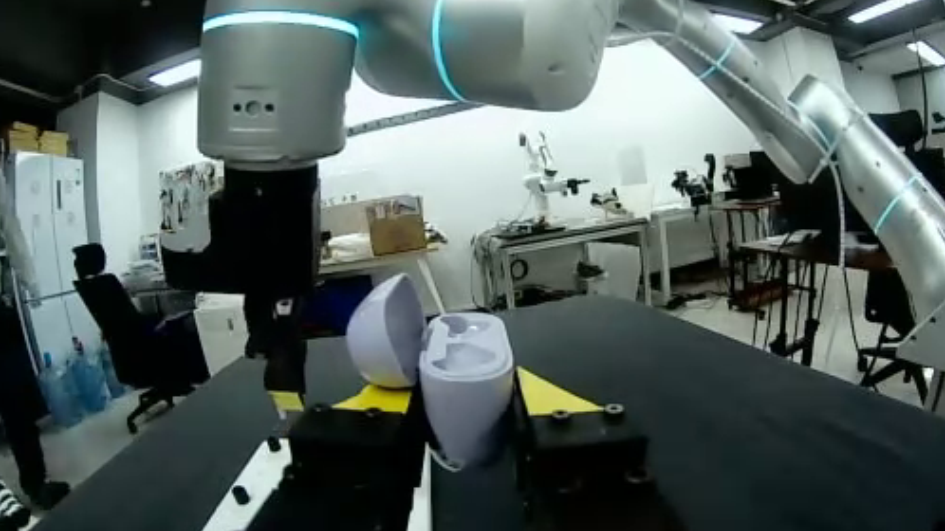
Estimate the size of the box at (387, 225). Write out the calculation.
True size ≈ 34.7 cm
Edge pixels: (368, 228), (422, 220)
Apparent size = √((422 − 368)² + (228 − 220)²) = 55 px
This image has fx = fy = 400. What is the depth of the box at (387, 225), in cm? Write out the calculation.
Depth = focal length × true size / apparent size = 400 × 34.7 / 55 = 252.4 cm
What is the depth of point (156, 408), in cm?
173.8
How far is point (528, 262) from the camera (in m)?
3.20
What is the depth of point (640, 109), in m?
3.30
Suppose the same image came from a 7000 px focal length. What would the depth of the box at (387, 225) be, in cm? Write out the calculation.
Depth = focal length × true size / apparent size = 7000 × 34.7 / 55 = 4416.4 cm
